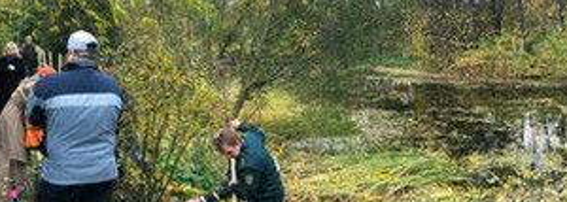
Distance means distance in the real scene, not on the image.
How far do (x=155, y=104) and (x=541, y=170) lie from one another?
634 centimetres

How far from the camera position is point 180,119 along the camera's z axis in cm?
600

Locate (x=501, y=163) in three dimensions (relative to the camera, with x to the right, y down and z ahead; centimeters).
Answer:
(345, 98, 1016)

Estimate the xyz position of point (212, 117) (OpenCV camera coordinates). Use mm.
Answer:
(-673, 168, 6366)

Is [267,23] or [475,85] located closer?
[267,23]

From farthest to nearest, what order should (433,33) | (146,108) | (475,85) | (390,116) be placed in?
1. (433,33)
2. (475,85)
3. (390,116)
4. (146,108)

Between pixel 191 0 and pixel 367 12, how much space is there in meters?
7.25

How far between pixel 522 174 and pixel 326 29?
4.33m

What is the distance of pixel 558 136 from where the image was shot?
12515 mm

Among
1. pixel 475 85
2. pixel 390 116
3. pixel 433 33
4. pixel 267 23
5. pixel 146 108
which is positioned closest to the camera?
pixel 146 108

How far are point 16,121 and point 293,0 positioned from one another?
272 inches

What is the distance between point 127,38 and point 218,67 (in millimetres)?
3589

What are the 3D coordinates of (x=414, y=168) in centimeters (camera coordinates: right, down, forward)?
(196, 101, 962)

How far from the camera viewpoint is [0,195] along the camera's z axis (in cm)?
639

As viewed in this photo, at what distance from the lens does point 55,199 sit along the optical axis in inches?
143

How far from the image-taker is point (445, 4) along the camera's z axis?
30773 mm

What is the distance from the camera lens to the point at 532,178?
9139 millimetres

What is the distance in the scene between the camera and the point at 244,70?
1216 centimetres

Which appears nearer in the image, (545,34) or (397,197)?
(397,197)

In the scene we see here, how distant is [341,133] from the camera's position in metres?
12.8

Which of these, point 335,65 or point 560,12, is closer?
point 335,65

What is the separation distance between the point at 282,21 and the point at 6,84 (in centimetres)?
492

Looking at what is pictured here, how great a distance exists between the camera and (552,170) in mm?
9596
